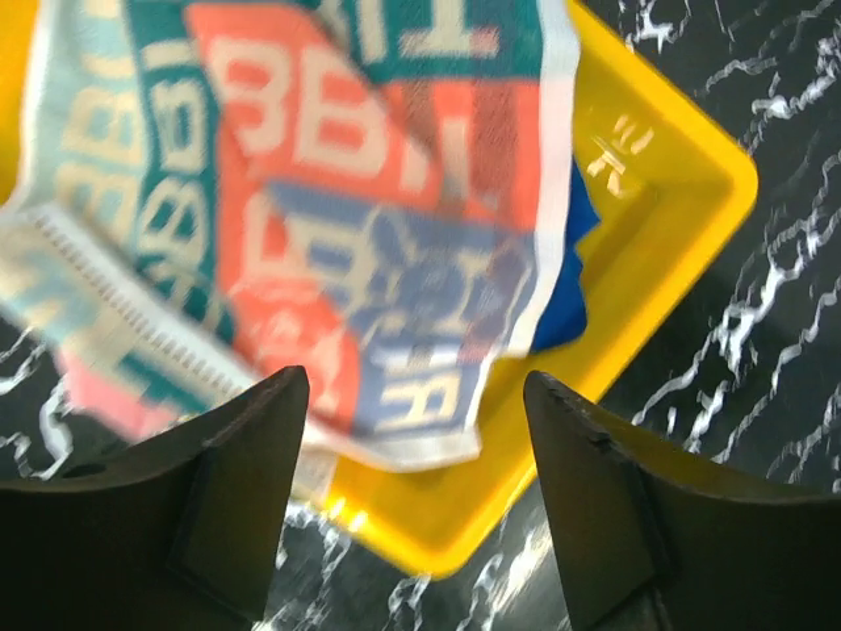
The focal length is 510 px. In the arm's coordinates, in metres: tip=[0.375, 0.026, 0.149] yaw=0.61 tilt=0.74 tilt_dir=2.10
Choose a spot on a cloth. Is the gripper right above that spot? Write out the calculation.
Cloth: pixel (331, 178)
Where the gripper would land: (406, 344)
Error right in the image ≈ -0.028 m
Error up in the image ≈ 0.066 m
Image right, in the arm's axes = (cos(yaw), sin(yaw)) = (cos(0.61), sin(0.61)) = (0.820, 0.573)
Image up, in the arm's axes = (-sin(yaw), cos(yaw)) = (-0.573, 0.820)
Move = error right × image right + error up × image up = -0.028 × (0.820, 0.573) + 0.066 × (-0.573, 0.820) = (-0.061, 0.038) m
New position = tip + move = (0.375, 0.026) + (-0.061, 0.038) = (0.314, 0.064) m
Length of the move = √((-0.061)² + 0.038²) = 0.072 m
Lined up (within 0.02 m)? 0.072 ≥ 0.02, so no
